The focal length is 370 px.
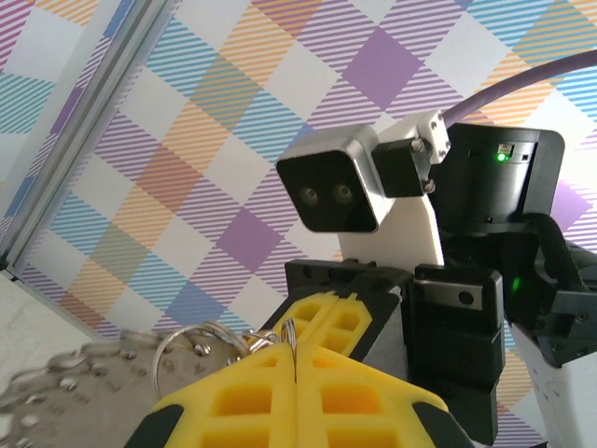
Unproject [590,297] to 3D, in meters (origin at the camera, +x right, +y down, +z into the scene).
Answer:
(0.165, 0.040, 0.201)

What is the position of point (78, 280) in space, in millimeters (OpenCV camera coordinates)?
(-412, 106, 699)

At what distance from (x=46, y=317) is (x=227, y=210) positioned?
354 millimetres

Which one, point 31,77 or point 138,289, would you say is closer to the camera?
point 31,77

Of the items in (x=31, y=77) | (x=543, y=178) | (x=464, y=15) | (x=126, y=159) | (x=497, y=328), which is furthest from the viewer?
(x=126, y=159)

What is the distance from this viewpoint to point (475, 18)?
52.5cm

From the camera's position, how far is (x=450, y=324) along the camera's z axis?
0.15 meters

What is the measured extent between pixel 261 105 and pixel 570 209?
0.52 metres

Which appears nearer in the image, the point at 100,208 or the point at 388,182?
the point at 388,182

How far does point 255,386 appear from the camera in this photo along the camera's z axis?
0.232 ft

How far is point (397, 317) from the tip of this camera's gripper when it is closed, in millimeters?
57

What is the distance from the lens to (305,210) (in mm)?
170

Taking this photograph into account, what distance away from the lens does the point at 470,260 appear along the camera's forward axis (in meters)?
0.22

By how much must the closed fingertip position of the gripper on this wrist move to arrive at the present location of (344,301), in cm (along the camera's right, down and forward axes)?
(2.0, -0.5, 5.5)

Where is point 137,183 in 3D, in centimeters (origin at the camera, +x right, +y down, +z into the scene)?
(-27.4, -7.4, 64.2)

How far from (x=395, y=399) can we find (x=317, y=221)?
0.11 m

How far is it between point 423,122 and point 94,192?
64.7 centimetres

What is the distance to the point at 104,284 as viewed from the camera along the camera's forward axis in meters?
0.70

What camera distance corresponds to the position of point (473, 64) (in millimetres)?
541

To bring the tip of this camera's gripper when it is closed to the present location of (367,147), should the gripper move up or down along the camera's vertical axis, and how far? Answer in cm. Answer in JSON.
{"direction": "up", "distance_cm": 6.6}

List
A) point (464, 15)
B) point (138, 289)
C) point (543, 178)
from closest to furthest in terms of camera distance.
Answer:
point (543, 178), point (464, 15), point (138, 289)

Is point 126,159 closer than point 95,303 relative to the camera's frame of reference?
Yes

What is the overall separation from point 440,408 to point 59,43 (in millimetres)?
593

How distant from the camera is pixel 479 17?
0.52 metres

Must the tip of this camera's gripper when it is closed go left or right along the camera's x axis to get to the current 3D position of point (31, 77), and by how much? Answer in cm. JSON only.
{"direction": "left", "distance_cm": 34.2}

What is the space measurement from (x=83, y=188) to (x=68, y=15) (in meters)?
0.29

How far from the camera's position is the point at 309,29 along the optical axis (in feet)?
1.82
